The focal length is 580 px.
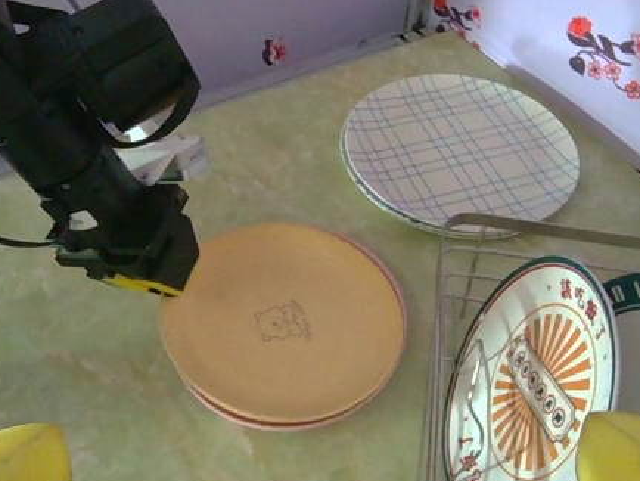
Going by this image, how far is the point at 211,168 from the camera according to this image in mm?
634

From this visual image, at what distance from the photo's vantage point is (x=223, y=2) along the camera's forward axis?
2.321ft

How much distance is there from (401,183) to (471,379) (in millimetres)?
231

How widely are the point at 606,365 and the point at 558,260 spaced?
0.276ft

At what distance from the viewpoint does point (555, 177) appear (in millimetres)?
608

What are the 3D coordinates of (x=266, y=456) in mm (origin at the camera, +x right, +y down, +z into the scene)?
(-41, 164, 440)

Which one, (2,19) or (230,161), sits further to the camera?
(230,161)

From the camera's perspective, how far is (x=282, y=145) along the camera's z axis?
658 mm

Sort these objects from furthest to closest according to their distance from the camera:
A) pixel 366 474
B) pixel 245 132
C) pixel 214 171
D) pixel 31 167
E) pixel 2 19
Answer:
pixel 245 132 → pixel 214 171 → pixel 366 474 → pixel 31 167 → pixel 2 19

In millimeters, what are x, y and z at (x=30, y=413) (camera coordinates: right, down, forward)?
(-232, 139, 458)

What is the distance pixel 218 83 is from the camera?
787 millimetres

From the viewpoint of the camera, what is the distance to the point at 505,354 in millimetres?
420

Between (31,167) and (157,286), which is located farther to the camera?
(157,286)

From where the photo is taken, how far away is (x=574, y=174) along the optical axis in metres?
0.603

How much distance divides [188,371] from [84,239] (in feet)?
0.434

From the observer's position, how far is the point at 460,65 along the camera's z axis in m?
0.762

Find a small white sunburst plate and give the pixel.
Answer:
(530, 375)

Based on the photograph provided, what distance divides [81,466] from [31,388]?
85mm
